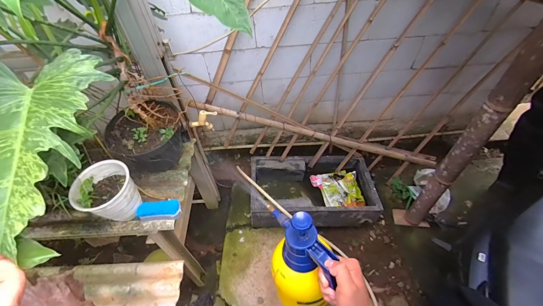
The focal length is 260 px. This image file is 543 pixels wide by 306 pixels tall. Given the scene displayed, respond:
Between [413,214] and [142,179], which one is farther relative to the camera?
[413,214]

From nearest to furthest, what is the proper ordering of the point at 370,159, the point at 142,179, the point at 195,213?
the point at 142,179
the point at 195,213
the point at 370,159

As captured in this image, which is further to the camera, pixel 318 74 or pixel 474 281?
pixel 318 74

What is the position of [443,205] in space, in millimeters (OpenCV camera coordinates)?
(1069, 324, 1615)

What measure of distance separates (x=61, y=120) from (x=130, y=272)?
34.44 inches

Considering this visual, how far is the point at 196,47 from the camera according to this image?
145.3cm

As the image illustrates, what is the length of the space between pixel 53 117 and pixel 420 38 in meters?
1.54

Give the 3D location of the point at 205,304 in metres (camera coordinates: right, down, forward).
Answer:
(-0.367, 0.841, 1.439)

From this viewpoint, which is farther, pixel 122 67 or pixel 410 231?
pixel 410 231

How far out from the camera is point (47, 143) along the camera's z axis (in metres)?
0.46

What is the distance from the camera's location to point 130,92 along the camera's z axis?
3.153 feet

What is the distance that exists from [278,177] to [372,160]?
0.75 m

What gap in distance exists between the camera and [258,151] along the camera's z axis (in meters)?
2.06

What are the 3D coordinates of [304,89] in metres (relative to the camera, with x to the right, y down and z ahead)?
(0.204, -0.389, 1.595)

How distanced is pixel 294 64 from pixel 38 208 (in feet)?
4.40

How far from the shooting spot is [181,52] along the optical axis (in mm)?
1480

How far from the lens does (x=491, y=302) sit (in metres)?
0.68

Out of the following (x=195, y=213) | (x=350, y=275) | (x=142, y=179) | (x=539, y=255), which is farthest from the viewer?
(x=195, y=213)

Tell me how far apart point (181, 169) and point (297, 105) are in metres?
0.89

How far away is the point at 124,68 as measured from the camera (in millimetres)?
925

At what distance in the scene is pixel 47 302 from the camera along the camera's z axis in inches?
22.03

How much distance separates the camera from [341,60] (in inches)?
58.03

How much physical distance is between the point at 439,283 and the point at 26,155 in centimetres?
173.9
